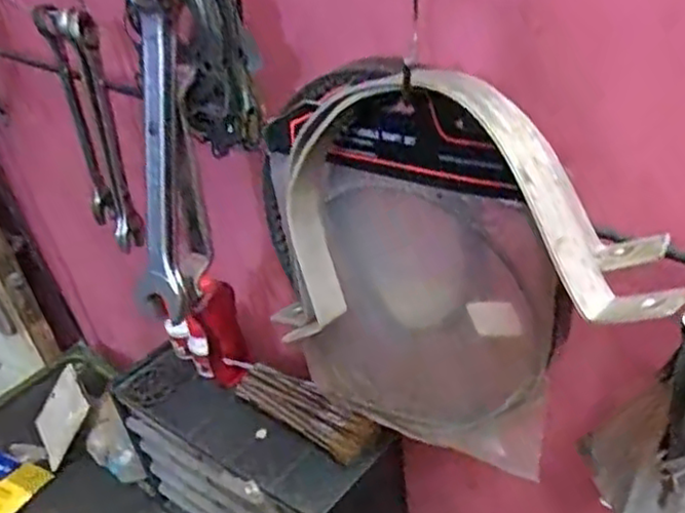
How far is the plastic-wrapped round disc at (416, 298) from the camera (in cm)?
49.8
